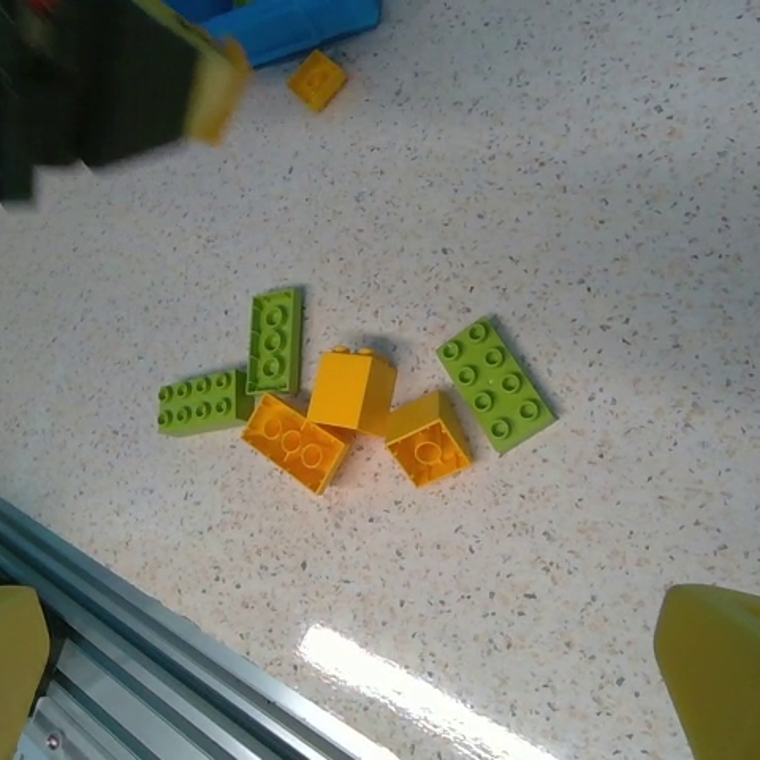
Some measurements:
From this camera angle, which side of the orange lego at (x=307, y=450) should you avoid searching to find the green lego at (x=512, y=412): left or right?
left
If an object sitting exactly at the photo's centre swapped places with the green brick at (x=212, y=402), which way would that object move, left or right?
left
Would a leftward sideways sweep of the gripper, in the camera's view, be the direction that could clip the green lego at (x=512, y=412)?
no
